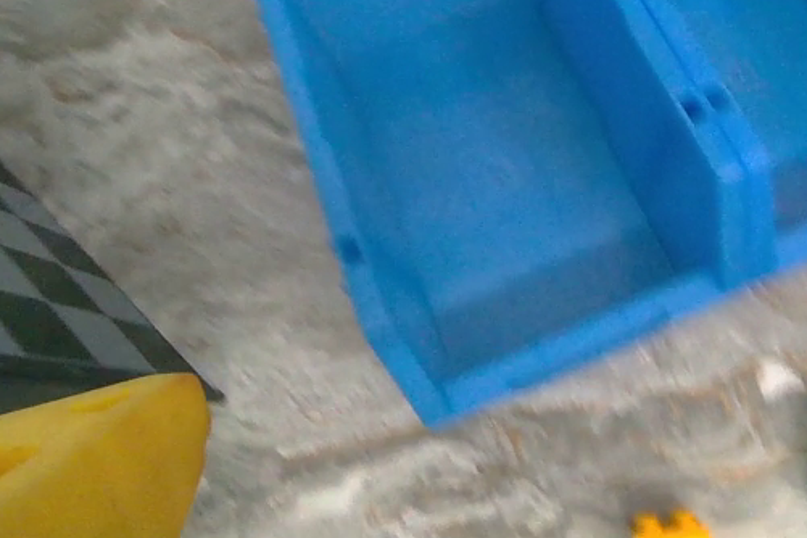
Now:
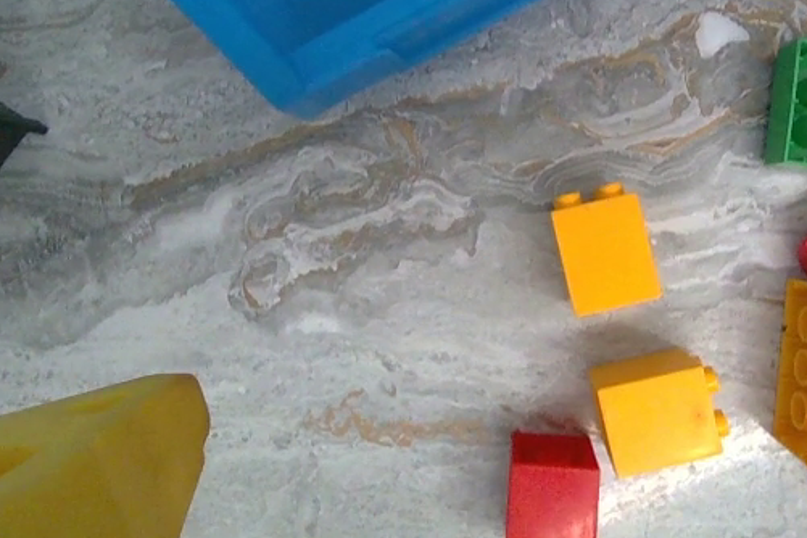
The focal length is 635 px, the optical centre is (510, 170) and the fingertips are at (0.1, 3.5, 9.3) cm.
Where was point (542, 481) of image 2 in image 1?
out of view
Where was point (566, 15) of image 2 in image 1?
[651, 352]
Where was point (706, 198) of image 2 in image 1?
[768, 530]
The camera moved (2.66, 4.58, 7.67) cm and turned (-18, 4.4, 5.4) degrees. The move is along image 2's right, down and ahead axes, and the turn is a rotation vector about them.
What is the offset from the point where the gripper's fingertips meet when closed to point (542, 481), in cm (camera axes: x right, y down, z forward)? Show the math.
In image 1: out of view, so can't triangulate
Estimated depth ~ 22.0 cm
Right of the camera = (x - centre x) * depth / focal length = (542 - 510) * 22.0 / 635 = 1.1 cm
Down from the camera = (y - centre y) * depth / focal length = (481 - 170) * 22.0 / 635 = 10.8 cm
From the fingertips = (right, down, depth) - fingertips = (1.1, 10.8, 22.0) - (0.1, 3.5, 9.3) = (1.0, 7.3, 12.7) cm
Would the fingertips close on that exact spot? no
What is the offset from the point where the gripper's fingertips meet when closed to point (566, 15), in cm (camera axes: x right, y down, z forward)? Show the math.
In image 1: (651, 352)
Lens distortion: small
With the camera's turn undone = (651, 352) rotated by (18, -4.4, -5.4) degrees = (603, 136)
Disparity in y = 136 - 15 = 121 px
Pixels from centre = 136 - 170 = -34 px
Depth = (focal length * move down - pixels from centre * move ahead) / disparity = (635 * 4.58 - (-34) * 7.67) / 121 = (2908.3 - (-260.78)) / 121 = 3169.08 / 121 = 26.2 cm
Right of the camera = (x - centre x) * depth / focal length = (566 - 510) * 26.2 / 635 = 2.3 cm
Down from the camera = (y - centre y) * depth / focal length = (15 - 170) * 26.2 / 635 = -6.4 cm
From the fingertips = (right, down, depth) - fingertips = (2.3, -6.4, 26.2) - (0.1, 3.5, 9.3) = (2.2, -9.9, 16.9) cm
Would the fingertips close on that exact spot? no
